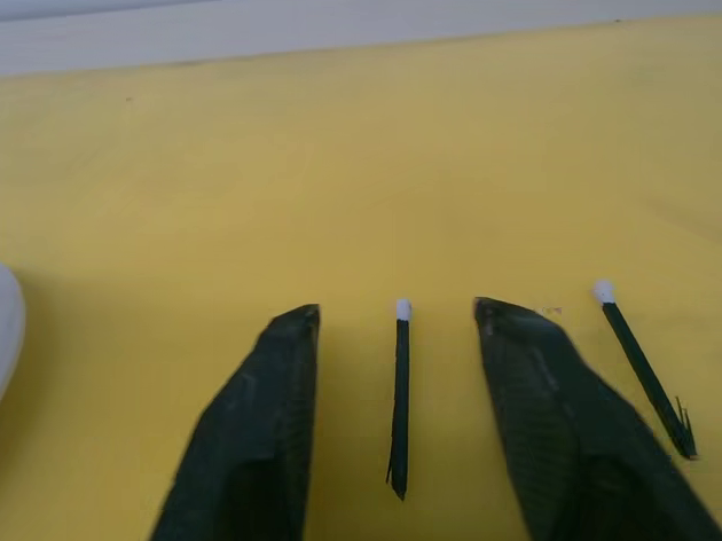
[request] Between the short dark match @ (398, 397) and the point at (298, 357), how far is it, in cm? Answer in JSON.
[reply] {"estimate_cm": 2.7}
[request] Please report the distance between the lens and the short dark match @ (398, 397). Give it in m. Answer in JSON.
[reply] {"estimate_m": 0.092}
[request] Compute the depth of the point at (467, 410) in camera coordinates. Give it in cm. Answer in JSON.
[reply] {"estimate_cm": 8.9}
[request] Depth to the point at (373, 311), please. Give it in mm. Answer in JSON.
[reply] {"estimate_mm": 109}
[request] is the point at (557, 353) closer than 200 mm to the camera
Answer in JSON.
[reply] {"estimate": true}
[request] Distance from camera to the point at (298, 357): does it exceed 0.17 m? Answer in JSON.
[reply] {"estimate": false}
